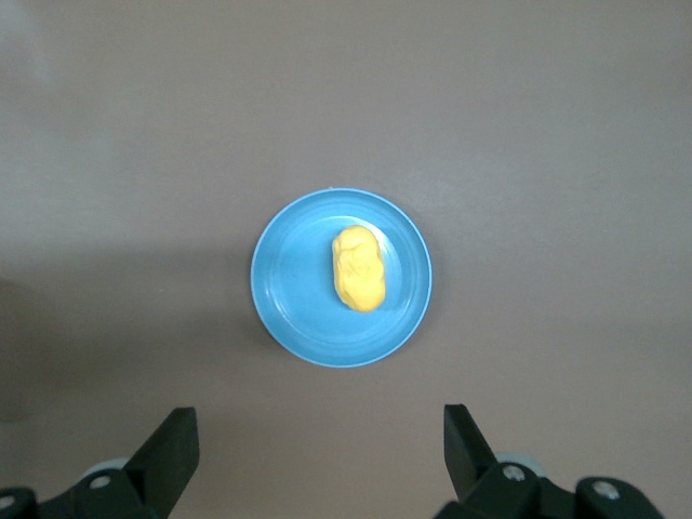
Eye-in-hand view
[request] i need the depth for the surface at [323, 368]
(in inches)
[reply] Estimated at 19.2 in.
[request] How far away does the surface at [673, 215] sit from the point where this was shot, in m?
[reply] 0.466 m.
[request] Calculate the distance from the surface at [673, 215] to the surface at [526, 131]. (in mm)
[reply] The distance is about 192 mm.
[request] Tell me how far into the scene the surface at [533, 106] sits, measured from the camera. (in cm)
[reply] Roughly 46.0 cm.
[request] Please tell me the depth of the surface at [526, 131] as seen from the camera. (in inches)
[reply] The depth is 18.2 in.
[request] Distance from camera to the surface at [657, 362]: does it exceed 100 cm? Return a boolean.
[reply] False
